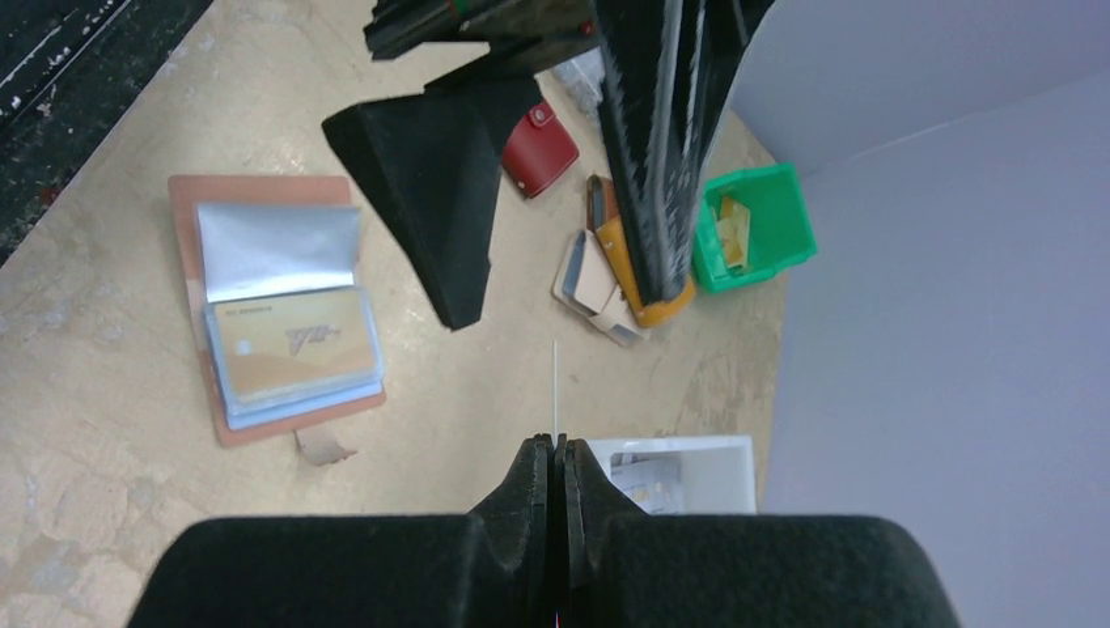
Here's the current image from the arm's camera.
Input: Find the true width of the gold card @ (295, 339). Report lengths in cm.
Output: Approx. 5.8 cm.
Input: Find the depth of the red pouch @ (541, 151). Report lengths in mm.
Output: Approx. 504 mm.
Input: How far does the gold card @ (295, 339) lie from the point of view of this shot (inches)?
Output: Approx. 13.7 in.
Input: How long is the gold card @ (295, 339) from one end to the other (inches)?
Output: Approx. 3.4 in.
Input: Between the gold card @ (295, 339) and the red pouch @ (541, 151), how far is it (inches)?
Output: Approx. 10.5 in.
